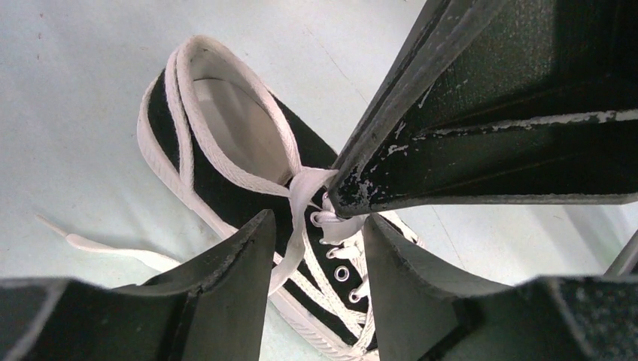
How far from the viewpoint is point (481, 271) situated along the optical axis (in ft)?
0.93

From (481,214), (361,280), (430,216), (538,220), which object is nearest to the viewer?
(361,280)

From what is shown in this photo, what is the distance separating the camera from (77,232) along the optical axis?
0.589ft

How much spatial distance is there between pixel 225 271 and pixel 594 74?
99 mm

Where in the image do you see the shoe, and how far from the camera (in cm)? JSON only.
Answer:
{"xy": [226, 136], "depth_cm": 17.4}

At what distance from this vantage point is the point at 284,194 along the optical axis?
0.516ft

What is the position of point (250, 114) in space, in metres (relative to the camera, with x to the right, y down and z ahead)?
(-0.040, -0.037, 0.180)

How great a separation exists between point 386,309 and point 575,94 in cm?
7.4

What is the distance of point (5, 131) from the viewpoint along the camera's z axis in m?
0.18

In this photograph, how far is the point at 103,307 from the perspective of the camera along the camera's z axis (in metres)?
0.04

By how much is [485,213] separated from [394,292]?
255mm

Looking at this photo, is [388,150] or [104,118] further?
[104,118]

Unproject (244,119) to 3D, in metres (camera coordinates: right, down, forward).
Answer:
(-0.043, -0.034, 0.179)

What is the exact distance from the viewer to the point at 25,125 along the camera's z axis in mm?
184

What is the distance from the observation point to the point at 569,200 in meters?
0.08

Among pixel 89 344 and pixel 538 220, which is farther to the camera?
pixel 538 220

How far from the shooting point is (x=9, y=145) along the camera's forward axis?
0.18 m

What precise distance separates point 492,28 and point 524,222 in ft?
1.02

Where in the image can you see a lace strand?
(296, 232)
